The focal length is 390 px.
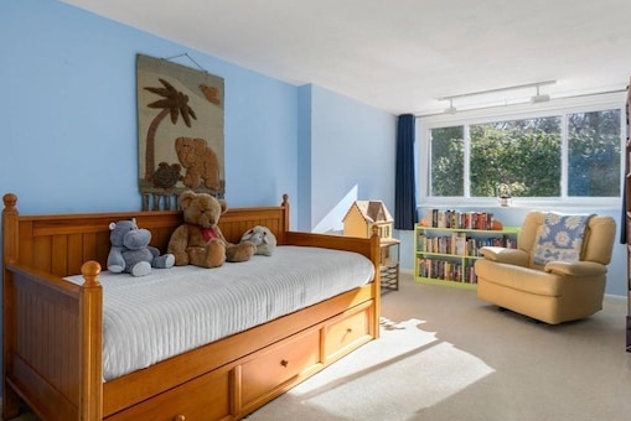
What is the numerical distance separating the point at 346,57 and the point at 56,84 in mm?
1907

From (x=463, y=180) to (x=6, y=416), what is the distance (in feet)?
15.6

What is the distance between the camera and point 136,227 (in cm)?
246

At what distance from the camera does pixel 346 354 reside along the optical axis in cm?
268

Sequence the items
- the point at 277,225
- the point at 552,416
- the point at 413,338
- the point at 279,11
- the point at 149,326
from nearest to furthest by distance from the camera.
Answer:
the point at 149,326, the point at 552,416, the point at 279,11, the point at 413,338, the point at 277,225

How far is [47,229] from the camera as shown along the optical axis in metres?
2.15

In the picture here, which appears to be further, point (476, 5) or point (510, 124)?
point (510, 124)

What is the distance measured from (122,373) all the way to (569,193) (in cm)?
457

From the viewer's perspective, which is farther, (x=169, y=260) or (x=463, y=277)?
(x=463, y=277)

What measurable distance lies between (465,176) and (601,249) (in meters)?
1.97

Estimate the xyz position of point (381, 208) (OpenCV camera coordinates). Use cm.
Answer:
(72, -2, 427)

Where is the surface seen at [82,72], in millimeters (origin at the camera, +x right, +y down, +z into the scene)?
(-1329, -793, 2326)

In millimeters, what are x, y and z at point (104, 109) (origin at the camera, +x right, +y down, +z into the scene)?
(-1256, -607, 2429)

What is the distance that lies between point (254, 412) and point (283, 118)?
2496mm

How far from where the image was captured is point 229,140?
318cm

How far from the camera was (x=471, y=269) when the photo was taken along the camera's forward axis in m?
4.44

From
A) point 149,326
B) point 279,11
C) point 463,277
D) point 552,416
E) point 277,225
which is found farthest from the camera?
point 463,277

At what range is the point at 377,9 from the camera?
2215 mm

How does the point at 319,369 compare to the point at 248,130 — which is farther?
the point at 248,130

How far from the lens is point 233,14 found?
2345mm

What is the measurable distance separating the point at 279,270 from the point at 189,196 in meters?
0.86

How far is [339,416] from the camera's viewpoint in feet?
6.40

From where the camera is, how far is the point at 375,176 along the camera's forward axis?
484 cm
